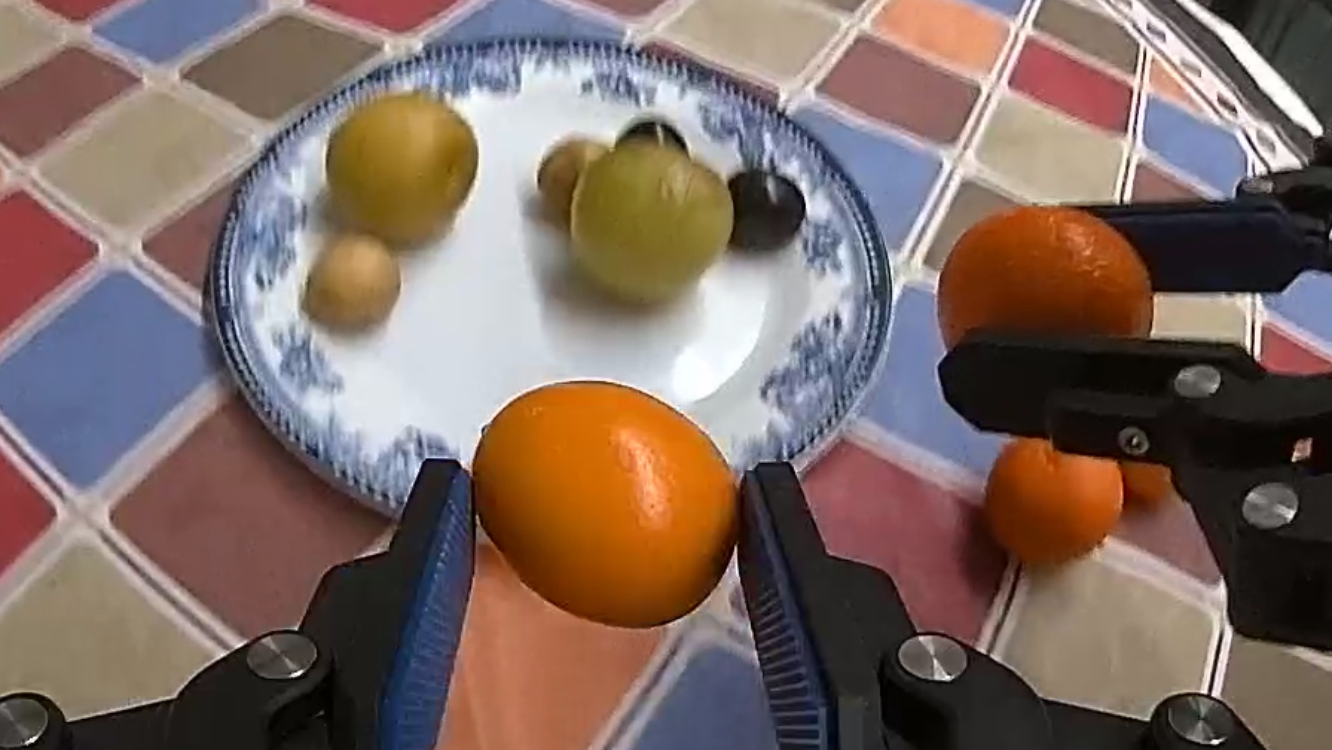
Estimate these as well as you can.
open gripper how much for the smooth orange seen at column 602, row 490, in inches? Leave out the unit. 1.4
Where along the depth axis is the smooth orange seen at column 602, row 490, counting from the camera, in inches? Leave out the unit. 4.2
What's the 3D distance the plate seen at column 767, row 348 to the smooth orange seen at column 602, row 490, in inches? Leave out the unit. 6.9
